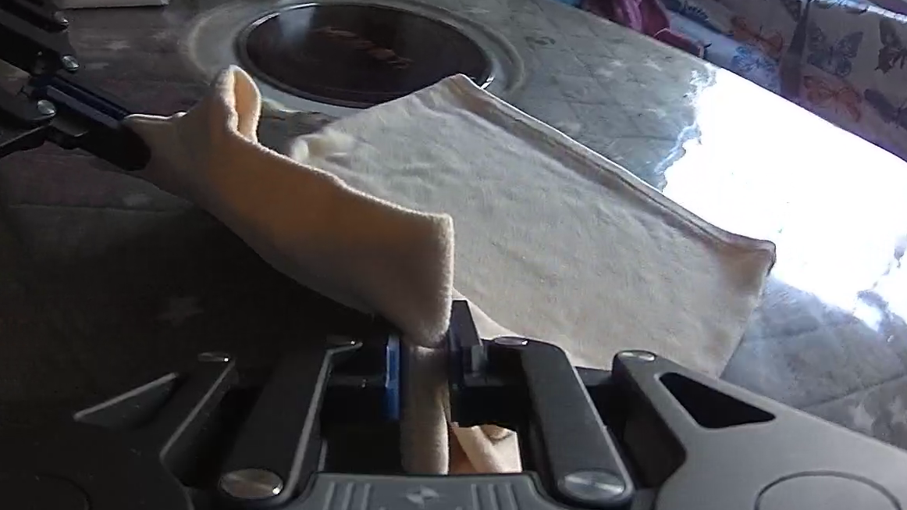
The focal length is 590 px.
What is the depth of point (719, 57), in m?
1.537
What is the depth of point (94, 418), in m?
0.066
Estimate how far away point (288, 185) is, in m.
0.157
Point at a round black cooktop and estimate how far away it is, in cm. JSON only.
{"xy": [345, 55], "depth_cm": 52.5}
